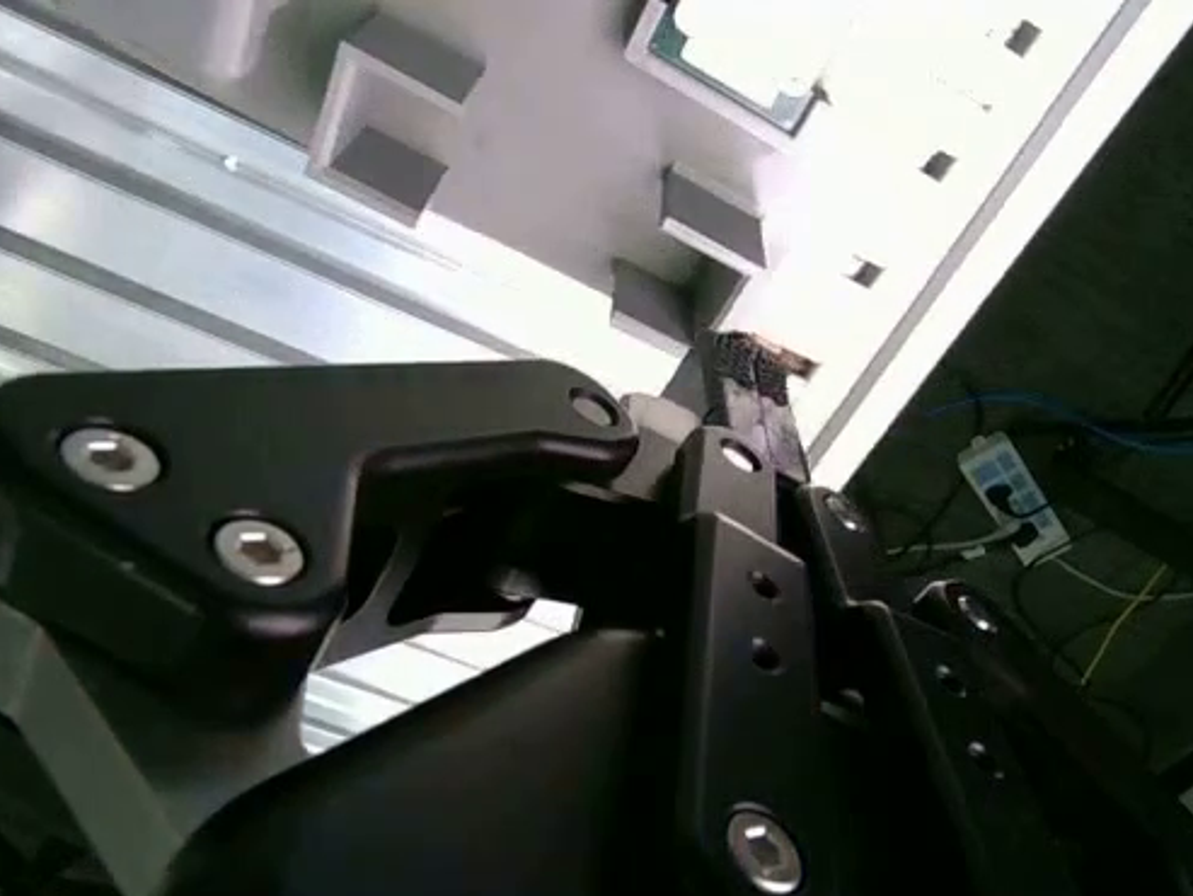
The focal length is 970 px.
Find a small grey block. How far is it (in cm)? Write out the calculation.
Location: (700, 219)
Opposite edges: (663, 196), (763, 255)
Apparent size = √((763 − 663)² + (255 − 196)²) = 116 px
True size ≈ 3.4 cm
Distance = focal length × true size / apparent size = 970 × 3.4 / 116 = 28.4 cm
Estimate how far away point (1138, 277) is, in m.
1.146
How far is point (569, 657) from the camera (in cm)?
9.0
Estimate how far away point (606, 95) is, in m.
0.280
